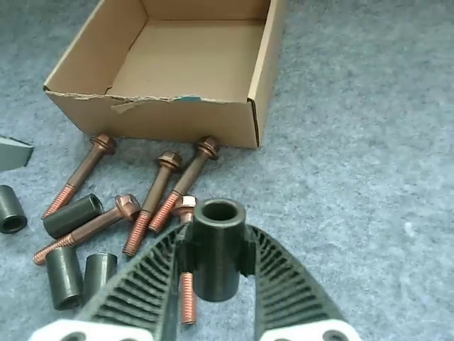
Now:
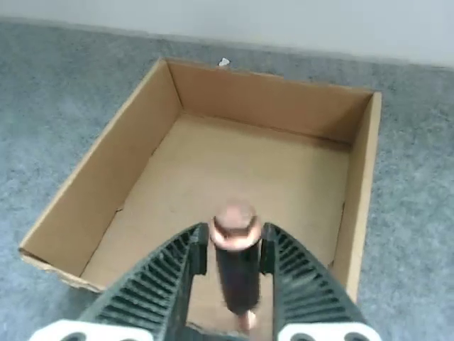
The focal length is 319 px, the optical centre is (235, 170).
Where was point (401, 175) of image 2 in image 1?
[312, 33]
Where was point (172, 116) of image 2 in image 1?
[140, 22]
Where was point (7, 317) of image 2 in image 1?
[40, 160]
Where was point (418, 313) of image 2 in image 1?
[320, 104]
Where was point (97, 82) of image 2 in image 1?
[78, 16]
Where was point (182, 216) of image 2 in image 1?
[156, 83]
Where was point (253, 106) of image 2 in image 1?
[199, 0]
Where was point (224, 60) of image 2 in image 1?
out of view
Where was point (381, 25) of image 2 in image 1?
out of view
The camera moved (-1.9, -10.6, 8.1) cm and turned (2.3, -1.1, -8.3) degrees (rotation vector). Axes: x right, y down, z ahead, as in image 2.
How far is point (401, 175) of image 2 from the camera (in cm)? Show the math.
Same point in image 1: (312, 33)
Lens distortion: small
With the camera's turn undone = (312, 33) rotated by (-2.3, 1.1, 8.3) degrees = (335, 60)
Shift in y = 60 - 175 = -115 px
Pixels from centre = 60 - 170 = -110 px
Depth = (focal length * move down - pixels from centre * move ahead) / shift = (319 * (-10.6) - (-110) * 8.1) / (-115) = (-3381.4 - (-891)) / (-115) = -2490.4 / (-115) = 21.7 cm
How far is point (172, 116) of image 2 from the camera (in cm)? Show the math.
Same point in image 1: (140, 22)
Lens distortion: small
With the camera's turn undone = (140, 22) rotated by (-2.3, 1.1, 8.3) degrees = (169, 27)
Shift in y = 27 - 116 = -89 px
Pixels from centre = 27 - 170 = -143 px
Depth = (focal length * move down - pixels from centre * move ahead) / shift = (319 * (-10.6) - (-143) * 8.1) / (-89) = (-3381.4 - (-1158.3)) / (-89) = -2223.1 / (-89) = 25.0 cm
